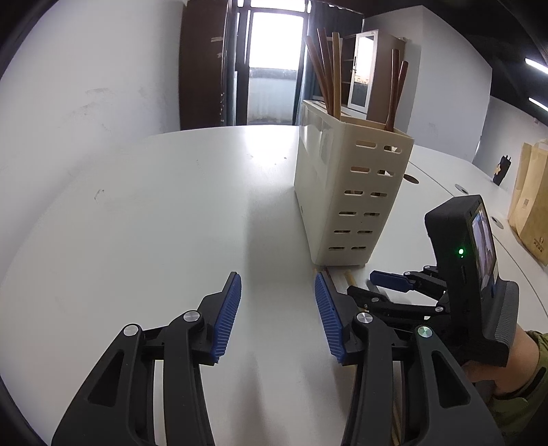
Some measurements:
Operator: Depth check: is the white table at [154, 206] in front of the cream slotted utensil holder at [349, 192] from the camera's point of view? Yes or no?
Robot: no
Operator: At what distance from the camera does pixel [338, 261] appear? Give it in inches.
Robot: 9.1in from the camera.
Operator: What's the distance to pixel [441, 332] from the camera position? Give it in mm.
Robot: Approximately 91mm.
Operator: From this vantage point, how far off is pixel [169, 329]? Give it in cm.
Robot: 6.8cm from the camera.
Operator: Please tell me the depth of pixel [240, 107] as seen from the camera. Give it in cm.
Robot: The depth is 270.3cm.
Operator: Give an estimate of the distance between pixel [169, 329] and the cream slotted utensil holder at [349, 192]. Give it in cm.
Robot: About 16.9cm, straight-line.
